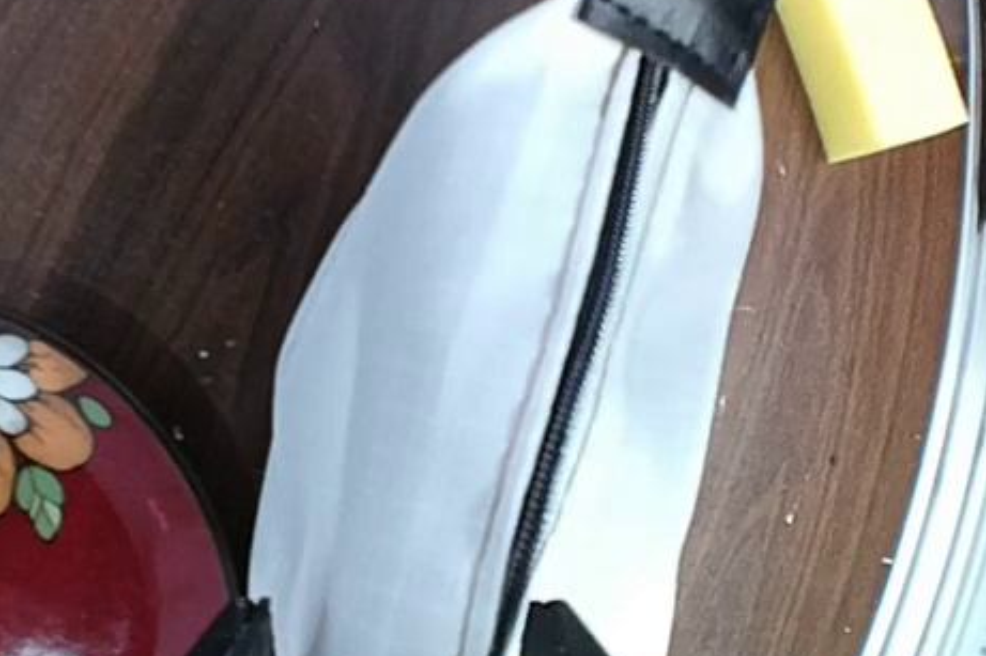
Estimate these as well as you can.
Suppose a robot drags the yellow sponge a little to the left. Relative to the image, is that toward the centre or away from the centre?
Toward the centre
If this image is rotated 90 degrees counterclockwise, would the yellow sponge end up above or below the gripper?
Above
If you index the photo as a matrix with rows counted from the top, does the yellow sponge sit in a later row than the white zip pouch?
No
